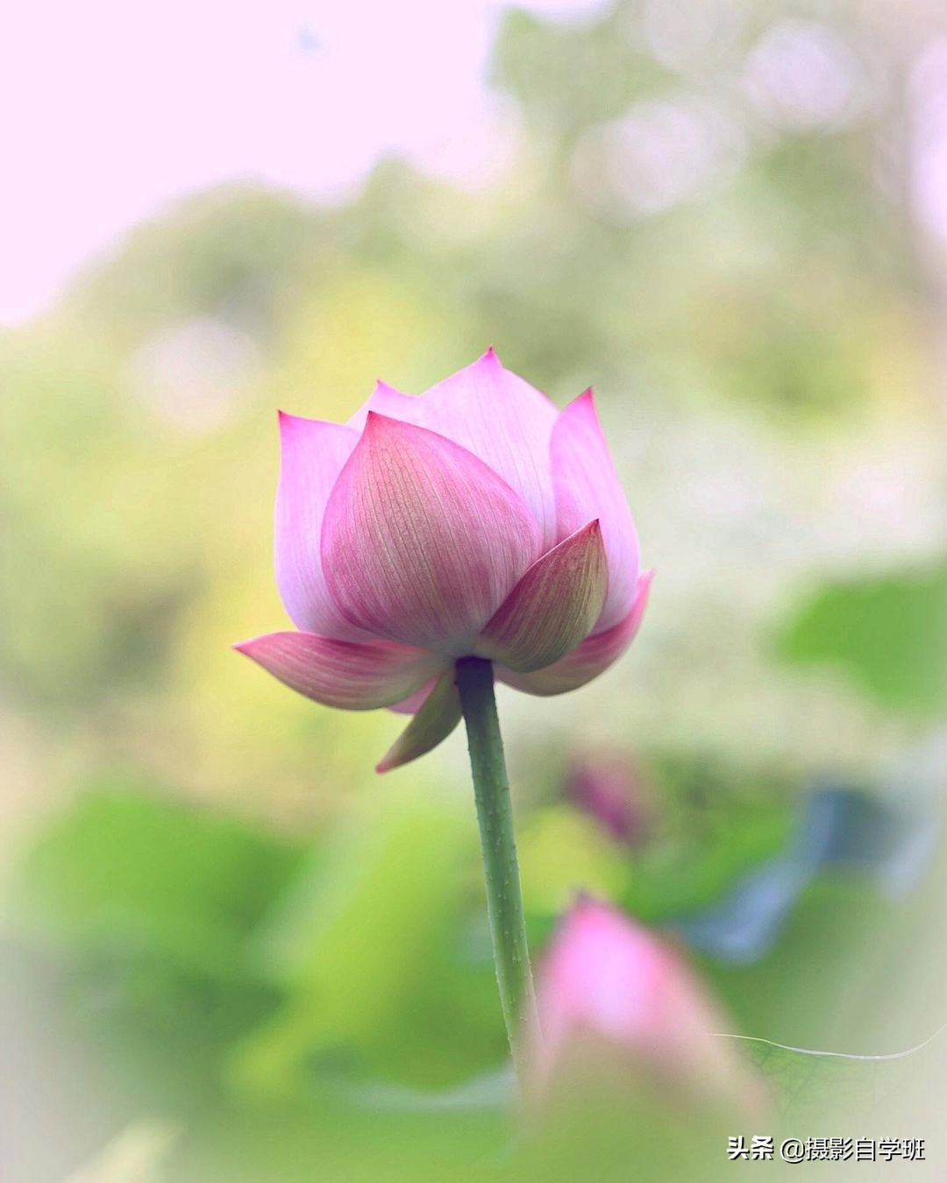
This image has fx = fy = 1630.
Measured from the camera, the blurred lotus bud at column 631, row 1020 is 18.4 inches away.
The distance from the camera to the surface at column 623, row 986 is 18.9 inches.
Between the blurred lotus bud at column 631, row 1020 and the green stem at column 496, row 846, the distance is 3.0 inches.
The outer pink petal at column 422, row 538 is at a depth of 20.9 inches.
